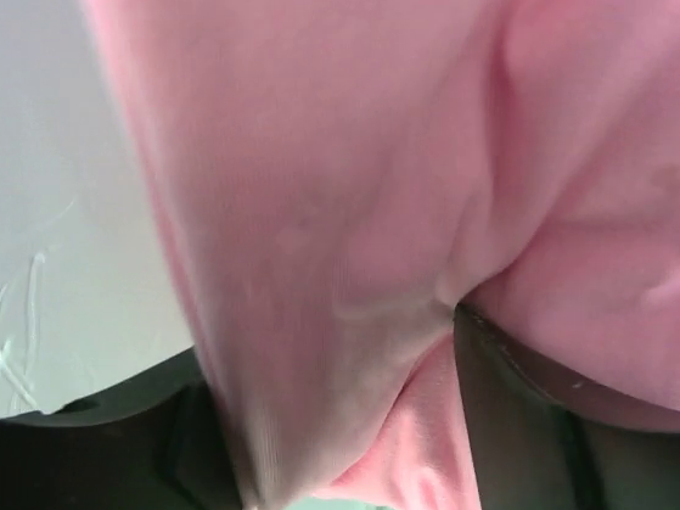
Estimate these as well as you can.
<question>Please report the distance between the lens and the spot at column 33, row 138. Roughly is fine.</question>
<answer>The depth is 112 millimeters.</answer>
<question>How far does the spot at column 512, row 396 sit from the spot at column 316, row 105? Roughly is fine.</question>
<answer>It's about 73 millimeters.</answer>
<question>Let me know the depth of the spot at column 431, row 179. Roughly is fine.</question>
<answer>Close to 115 millimeters.</answer>
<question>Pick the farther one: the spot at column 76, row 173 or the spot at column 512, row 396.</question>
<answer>The more distant is the spot at column 76, row 173.</answer>
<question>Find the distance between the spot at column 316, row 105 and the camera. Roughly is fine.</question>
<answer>The spot at column 316, row 105 sits about 107 millimeters away.</answer>
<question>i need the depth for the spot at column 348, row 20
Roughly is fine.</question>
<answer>101 millimeters or so.</answer>
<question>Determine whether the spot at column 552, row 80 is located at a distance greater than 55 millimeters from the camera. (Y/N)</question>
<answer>Y</answer>
